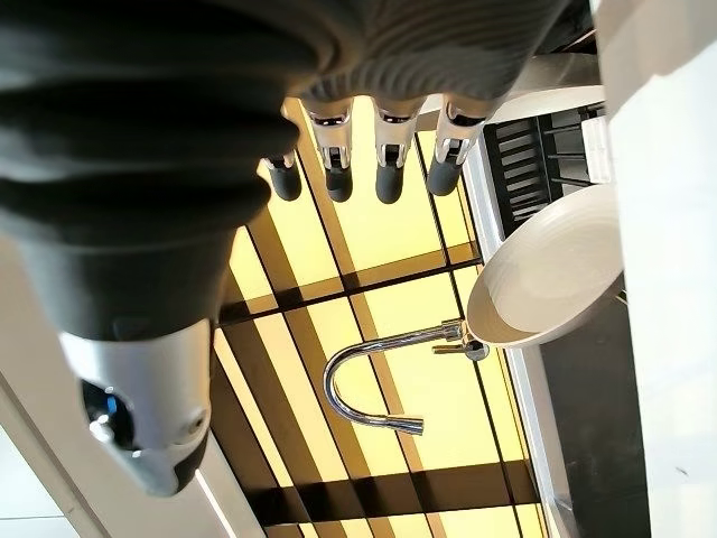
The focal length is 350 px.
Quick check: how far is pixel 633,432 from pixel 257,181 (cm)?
80.9 cm
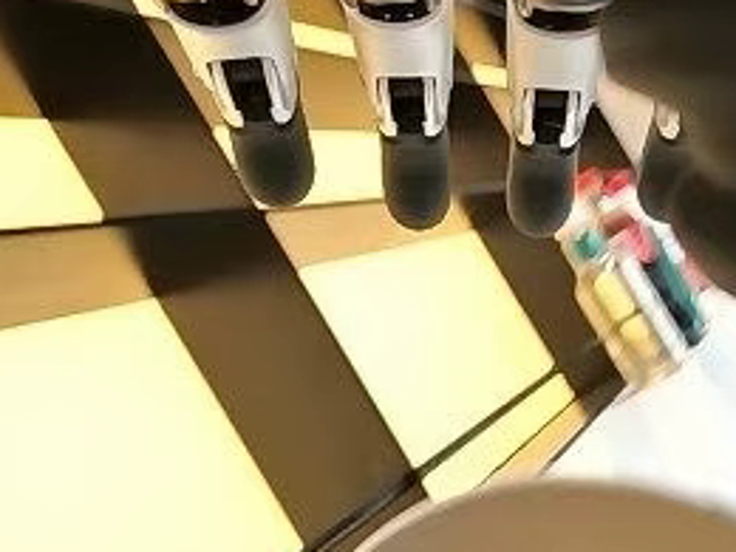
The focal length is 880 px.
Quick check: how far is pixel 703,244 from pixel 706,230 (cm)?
0.2 cm
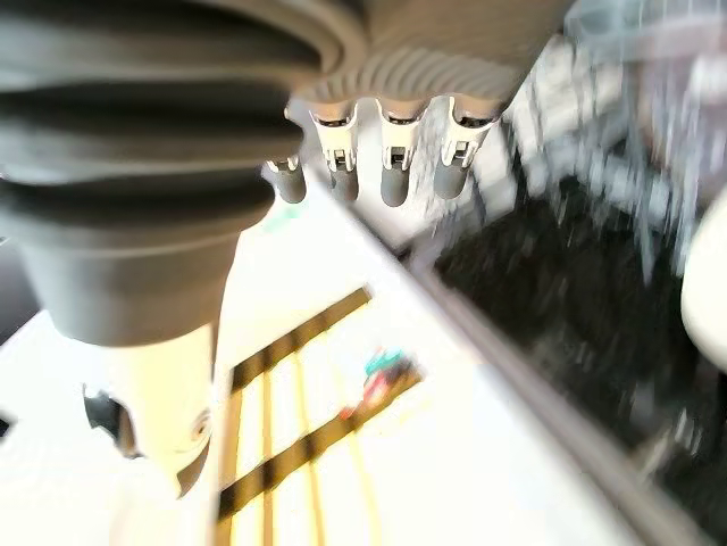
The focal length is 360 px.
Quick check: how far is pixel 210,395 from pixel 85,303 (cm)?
8.1 cm
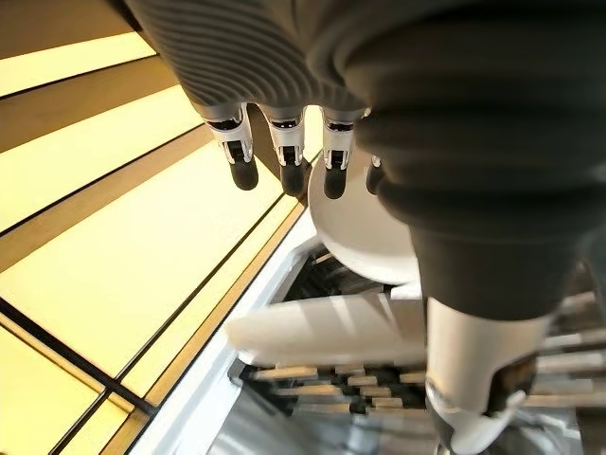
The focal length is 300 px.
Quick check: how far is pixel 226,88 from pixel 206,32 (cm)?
2.1 cm
